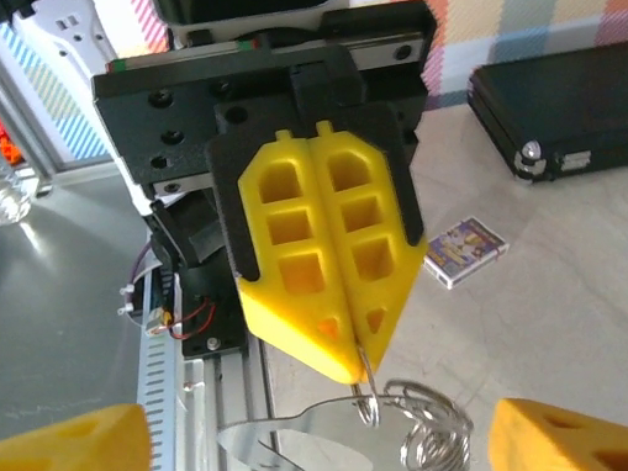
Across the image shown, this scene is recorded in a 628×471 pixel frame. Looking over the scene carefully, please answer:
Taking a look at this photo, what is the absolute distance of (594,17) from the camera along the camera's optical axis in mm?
775

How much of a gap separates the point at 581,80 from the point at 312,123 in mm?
673

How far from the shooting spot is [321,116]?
129 mm

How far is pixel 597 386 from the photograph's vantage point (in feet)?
1.456

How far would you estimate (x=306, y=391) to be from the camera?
18.56 inches

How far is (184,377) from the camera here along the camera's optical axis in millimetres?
497

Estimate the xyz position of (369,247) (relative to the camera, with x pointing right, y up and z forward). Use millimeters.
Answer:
(14, -3, 124)

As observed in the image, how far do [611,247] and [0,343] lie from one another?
2.324 feet

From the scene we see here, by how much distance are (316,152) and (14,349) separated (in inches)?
22.02

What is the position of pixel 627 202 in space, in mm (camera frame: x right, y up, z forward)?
(385, 40, 594)

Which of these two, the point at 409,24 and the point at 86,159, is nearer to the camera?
the point at 409,24

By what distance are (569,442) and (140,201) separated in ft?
1.473

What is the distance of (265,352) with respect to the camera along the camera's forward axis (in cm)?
50.8

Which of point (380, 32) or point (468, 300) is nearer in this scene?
point (380, 32)

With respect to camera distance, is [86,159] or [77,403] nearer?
[77,403]

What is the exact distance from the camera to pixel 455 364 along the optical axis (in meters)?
0.475

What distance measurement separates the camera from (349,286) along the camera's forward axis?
12.1 centimetres
